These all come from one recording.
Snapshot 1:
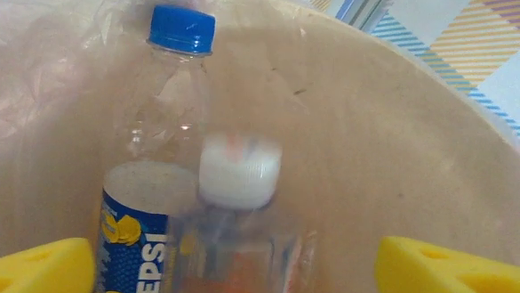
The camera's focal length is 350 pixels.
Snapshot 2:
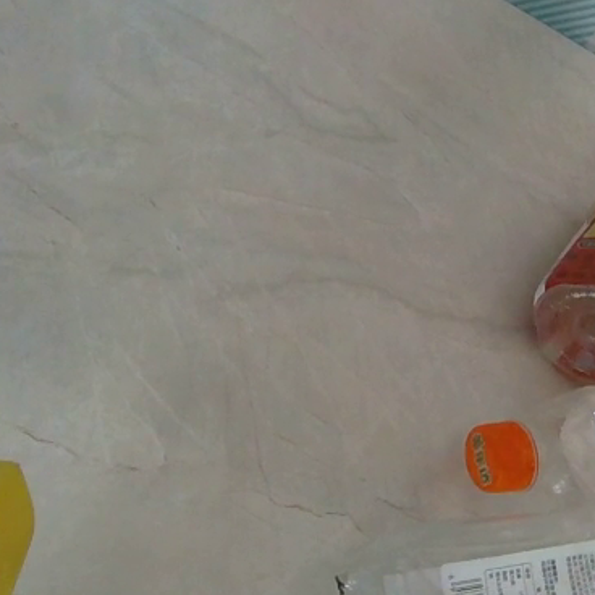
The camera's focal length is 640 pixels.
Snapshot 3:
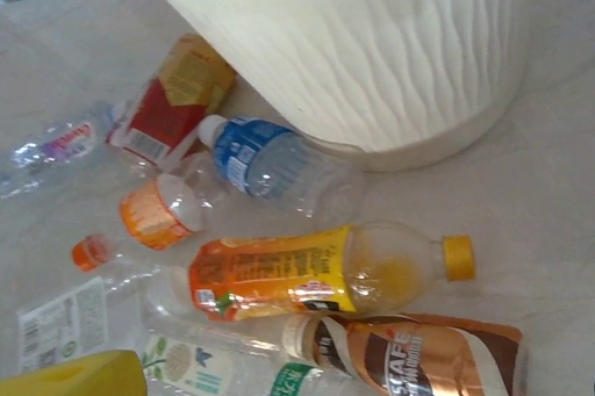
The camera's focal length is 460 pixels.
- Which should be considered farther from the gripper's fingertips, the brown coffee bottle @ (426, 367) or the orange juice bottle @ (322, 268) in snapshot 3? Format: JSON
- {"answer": "orange juice bottle"}
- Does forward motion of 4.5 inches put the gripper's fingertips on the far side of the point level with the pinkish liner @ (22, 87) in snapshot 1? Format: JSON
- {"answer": true}
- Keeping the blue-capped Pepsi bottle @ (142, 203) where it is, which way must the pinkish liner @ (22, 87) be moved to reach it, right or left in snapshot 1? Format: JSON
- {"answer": "right"}
